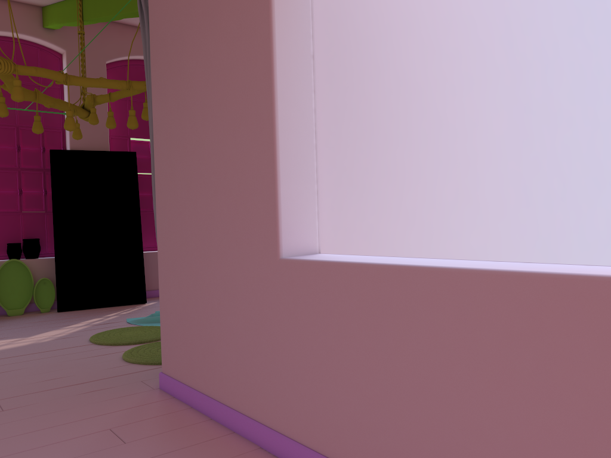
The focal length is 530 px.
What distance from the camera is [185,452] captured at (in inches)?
99.8

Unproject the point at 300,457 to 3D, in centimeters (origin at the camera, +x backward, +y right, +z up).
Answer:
(-232, -2, -97)

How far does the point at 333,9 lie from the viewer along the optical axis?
271cm

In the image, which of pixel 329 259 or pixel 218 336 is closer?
pixel 329 259

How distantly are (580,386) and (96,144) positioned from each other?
24.6 feet

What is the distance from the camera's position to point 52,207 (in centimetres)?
714

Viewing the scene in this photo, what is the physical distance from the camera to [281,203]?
95.2 inches

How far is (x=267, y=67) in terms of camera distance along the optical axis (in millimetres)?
2429

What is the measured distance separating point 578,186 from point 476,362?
332 centimetres

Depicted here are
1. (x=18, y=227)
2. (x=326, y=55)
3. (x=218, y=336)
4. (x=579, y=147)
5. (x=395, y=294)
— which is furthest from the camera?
(x=18, y=227)

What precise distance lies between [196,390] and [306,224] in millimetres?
1329

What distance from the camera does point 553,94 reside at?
4.09 m

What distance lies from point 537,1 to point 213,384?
11.7 feet

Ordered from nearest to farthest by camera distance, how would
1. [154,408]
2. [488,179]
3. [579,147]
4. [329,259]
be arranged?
[329,259], [154,408], [488,179], [579,147]

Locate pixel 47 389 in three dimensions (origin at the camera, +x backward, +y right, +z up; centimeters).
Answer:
(-360, -176, -105)

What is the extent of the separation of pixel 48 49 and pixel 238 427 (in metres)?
6.76

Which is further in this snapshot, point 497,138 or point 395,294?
point 497,138

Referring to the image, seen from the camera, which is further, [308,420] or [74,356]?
[74,356]

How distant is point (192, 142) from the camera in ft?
10.0

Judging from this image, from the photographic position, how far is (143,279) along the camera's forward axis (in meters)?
7.53

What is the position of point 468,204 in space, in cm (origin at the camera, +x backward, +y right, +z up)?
(-341, 105, 20)

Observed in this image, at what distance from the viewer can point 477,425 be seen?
1614mm

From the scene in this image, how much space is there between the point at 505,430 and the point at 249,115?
175 cm
